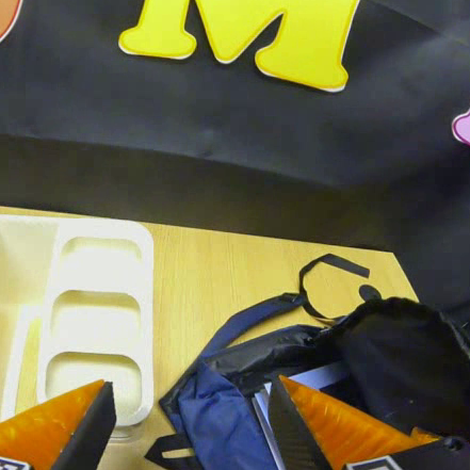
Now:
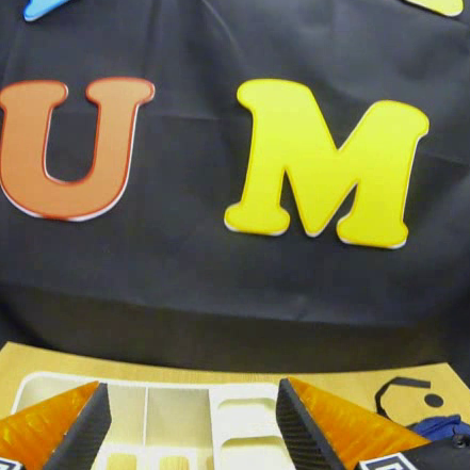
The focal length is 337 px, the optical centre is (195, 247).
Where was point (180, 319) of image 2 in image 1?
[74, 158]
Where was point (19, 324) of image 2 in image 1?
out of view
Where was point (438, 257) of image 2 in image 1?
[386, 114]
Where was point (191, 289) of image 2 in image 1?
[82, 123]
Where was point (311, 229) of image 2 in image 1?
[223, 56]
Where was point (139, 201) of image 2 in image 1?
[29, 34]
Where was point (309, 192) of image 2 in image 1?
[221, 17]
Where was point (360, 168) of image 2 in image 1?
out of view
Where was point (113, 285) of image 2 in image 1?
[4, 123]
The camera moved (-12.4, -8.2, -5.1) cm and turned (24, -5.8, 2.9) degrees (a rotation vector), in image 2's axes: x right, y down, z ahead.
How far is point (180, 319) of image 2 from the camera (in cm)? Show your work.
In image 1: (74, 158)
Lens distortion: too large to triangulate
Depth by eye ≈ 62.3 cm
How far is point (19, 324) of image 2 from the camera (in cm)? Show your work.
In image 1: out of view, so can't triangulate
Depth by eye ≈ 65.9 cm
